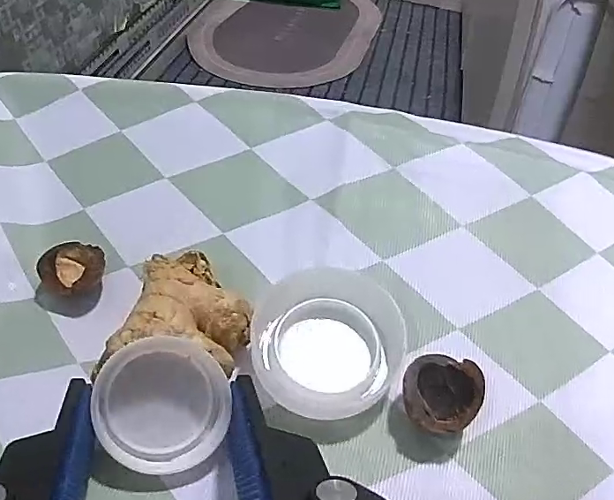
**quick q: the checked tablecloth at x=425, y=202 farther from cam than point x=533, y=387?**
yes

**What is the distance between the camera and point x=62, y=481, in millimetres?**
It's 79 millimetres away.

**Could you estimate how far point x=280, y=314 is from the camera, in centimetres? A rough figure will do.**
I'd estimate 15 centimetres.

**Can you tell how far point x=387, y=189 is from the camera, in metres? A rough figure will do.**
It's about 0.18 metres away.

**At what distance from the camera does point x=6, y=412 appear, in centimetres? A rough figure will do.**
It's about 12 centimetres away.

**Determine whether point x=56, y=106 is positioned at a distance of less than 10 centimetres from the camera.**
no

